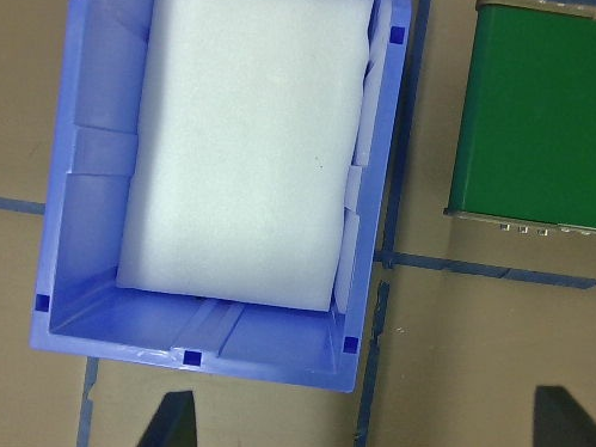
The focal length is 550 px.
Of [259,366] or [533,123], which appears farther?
[533,123]

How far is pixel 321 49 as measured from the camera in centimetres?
42.3

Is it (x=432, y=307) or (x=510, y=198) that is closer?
(x=510, y=198)

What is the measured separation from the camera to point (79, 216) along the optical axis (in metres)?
0.361

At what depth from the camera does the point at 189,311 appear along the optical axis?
417 millimetres

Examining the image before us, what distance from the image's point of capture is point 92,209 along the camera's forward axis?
1.243 ft

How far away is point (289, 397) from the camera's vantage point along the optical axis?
48.3 cm

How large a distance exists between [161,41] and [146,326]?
0.216 metres

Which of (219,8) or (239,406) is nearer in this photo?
(219,8)

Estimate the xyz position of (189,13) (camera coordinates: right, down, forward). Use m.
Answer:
(-0.084, -0.162, 0.424)

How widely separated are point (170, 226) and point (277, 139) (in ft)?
0.355

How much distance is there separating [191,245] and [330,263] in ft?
0.360

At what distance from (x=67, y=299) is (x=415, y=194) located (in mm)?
276

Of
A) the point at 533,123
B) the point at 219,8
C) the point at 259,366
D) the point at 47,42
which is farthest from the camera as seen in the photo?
the point at 47,42

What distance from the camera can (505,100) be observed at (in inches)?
15.17

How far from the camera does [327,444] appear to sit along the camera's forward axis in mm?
486

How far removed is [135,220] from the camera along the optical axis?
437 mm

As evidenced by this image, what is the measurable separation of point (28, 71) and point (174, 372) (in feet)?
0.928

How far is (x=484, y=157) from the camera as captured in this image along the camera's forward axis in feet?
1.276

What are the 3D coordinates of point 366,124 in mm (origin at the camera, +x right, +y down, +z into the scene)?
(48, -69, 383)

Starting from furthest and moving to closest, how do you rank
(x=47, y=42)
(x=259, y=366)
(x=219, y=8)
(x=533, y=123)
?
(x=47, y=42), (x=219, y=8), (x=533, y=123), (x=259, y=366)

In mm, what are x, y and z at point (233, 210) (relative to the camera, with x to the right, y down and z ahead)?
(-50, -10, 435)

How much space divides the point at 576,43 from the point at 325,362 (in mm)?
282
